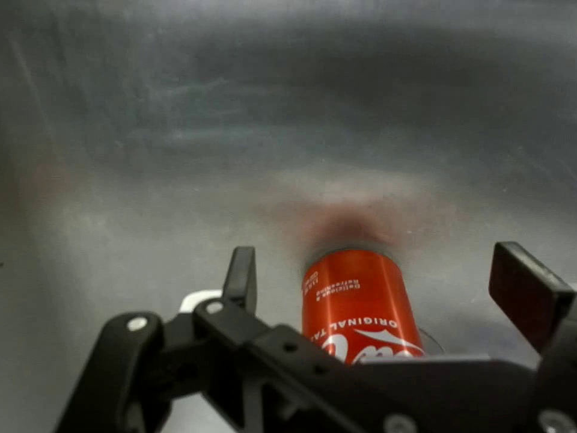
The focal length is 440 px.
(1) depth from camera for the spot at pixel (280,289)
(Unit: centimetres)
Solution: approx. 25.4 cm
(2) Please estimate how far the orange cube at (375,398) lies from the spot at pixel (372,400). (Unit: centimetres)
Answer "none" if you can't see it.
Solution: none
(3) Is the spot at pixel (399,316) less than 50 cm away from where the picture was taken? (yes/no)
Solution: yes
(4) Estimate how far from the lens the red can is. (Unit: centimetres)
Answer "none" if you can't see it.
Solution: approx. 20.4 cm
